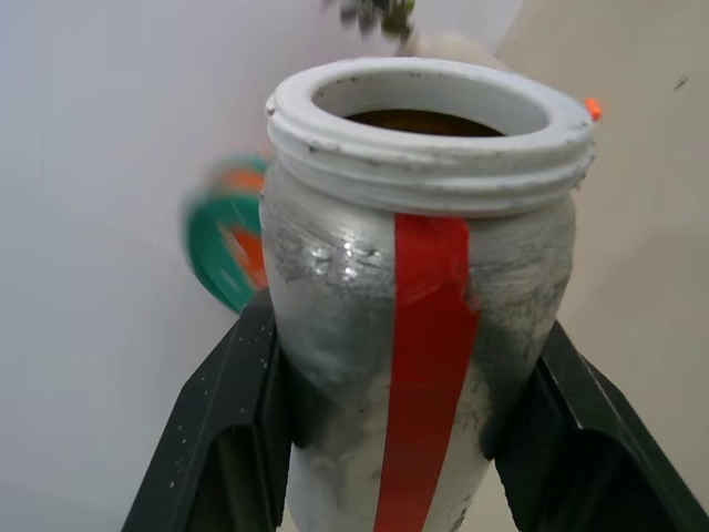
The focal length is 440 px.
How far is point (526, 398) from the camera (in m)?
0.067
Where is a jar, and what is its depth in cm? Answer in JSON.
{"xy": [425, 323], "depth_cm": 5.5}
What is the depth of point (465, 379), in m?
0.059
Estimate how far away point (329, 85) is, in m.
0.064
